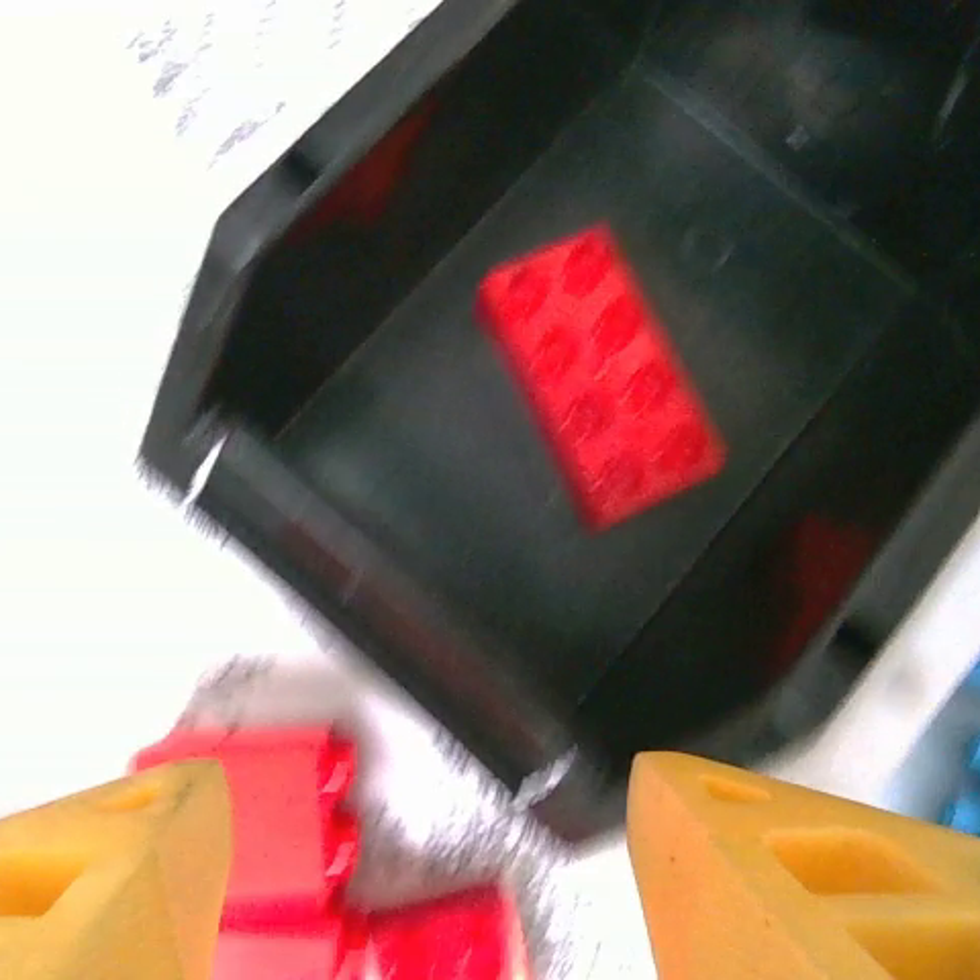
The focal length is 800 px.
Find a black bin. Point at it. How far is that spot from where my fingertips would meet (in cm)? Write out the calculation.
Where the fingertips would meet: at (430, 793), depth: about 9.3 cm
Black bin: at (376, 601), depth: about 15.0 cm
Ahead = object depth - fingertip depth = 15.0 - 9.3 = 5.7 cm
Right of the fingertips: about -0.9 cm
Down from the fingertips: about -1.5 cm
Distance = sqrt(ahead^2 + right^2 + down^2) = sqrt(5.7^2 + (-0.9)^2 + (-1.5)^2) = 6.0 cm
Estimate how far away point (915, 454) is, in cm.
13.6
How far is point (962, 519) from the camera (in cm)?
11.9
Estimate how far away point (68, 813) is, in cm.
7.6
